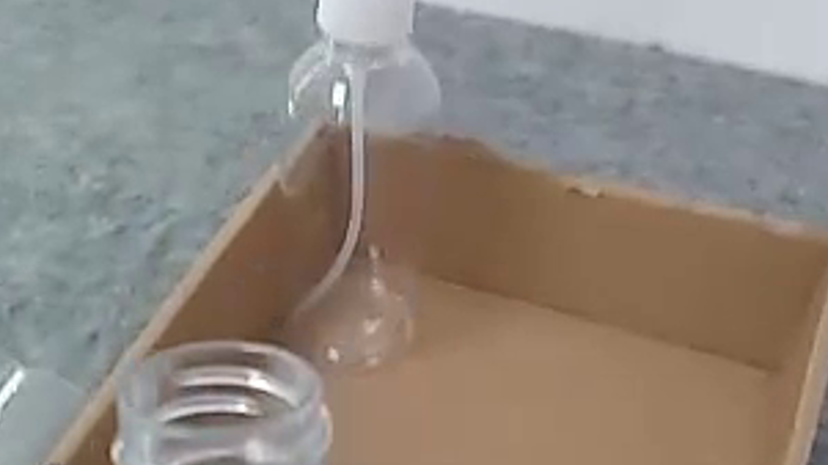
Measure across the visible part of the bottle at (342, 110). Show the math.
Actual size ≈ 3.9 cm
Opposite edges: (289, 109), (438, 112)
Apparent size = √((438 − 289)² + (112 − 109)²) = 149 px
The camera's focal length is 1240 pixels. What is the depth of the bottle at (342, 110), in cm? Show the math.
Depth = focal length × actual size / apparent size = 1240 × 3.9 / 149 = 32.5 cm
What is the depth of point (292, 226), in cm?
37.8
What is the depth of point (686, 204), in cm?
35.0
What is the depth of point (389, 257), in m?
0.385
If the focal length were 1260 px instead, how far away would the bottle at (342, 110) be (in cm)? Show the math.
Depth = focal length × actual size / apparent size = 1260 × 3.9 / 149 = 33.0 cm
